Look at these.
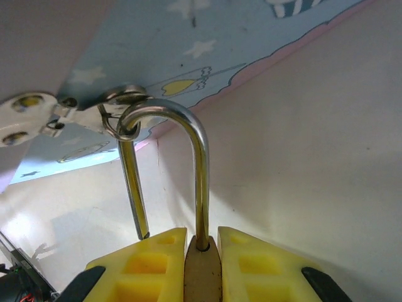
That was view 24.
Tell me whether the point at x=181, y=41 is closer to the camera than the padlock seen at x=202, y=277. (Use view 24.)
yes
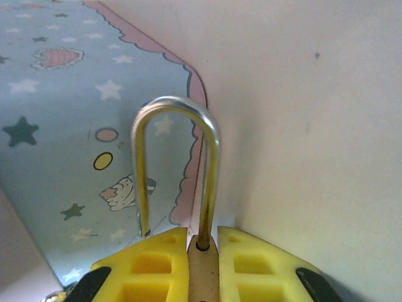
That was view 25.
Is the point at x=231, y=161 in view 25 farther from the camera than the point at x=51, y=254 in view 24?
no
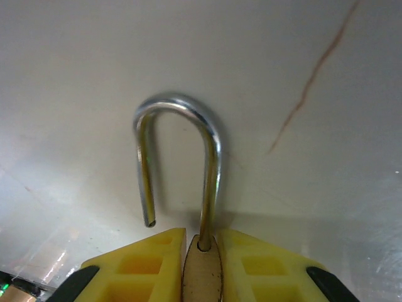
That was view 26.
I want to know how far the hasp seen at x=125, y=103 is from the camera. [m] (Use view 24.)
0.060 metres
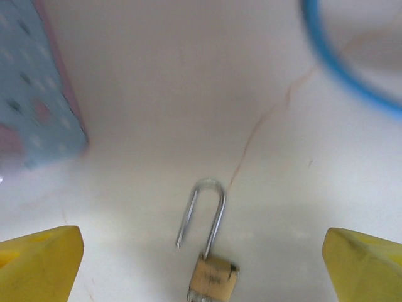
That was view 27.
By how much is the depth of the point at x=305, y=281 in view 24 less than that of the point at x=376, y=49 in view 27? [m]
0.086 metres
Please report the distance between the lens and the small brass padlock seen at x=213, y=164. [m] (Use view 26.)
0.066 metres
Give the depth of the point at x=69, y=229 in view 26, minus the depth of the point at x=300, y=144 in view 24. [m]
0.067 metres
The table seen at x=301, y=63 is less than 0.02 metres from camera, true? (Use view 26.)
no
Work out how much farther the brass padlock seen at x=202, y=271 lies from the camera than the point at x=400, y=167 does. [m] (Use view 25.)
0.030 metres
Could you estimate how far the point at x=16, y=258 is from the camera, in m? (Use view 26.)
0.258 metres
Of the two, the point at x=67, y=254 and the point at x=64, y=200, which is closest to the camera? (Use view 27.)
the point at x=67, y=254
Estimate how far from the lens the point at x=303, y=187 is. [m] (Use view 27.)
0.163 metres
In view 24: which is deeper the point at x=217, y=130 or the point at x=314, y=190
the point at x=217, y=130
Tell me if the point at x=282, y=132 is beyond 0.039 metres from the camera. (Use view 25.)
yes
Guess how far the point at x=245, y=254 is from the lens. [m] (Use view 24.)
0.071 metres
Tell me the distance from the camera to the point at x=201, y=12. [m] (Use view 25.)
0.072 metres
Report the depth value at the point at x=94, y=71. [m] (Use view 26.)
0.060 metres
